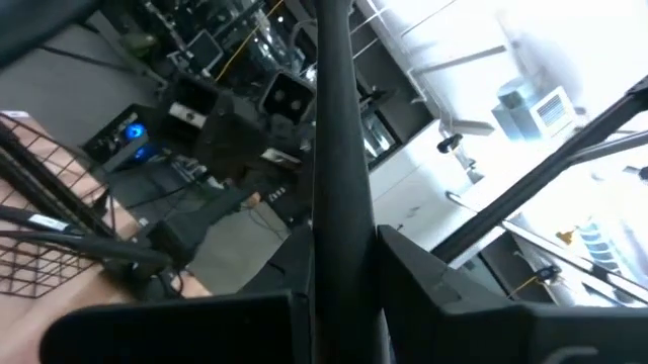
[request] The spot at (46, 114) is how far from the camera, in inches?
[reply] 86.6
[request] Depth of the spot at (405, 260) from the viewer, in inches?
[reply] 3.1
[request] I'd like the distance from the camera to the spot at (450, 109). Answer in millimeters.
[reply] 4678
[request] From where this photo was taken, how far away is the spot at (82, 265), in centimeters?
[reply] 55.5
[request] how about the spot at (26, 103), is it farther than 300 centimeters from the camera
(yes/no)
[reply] No
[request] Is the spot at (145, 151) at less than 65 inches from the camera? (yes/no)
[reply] No
